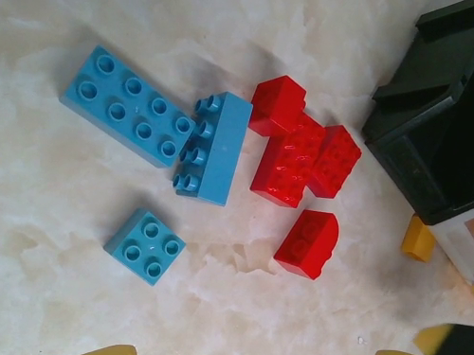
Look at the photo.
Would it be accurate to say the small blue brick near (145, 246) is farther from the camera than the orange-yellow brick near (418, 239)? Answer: No
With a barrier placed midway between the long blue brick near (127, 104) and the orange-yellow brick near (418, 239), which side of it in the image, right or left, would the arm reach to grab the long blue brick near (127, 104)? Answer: Left
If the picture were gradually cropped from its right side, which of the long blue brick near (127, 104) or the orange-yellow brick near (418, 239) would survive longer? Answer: The long blue brick
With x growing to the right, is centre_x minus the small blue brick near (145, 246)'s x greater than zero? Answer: Yes
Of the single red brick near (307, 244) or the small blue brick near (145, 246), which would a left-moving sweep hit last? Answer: The small blue brick
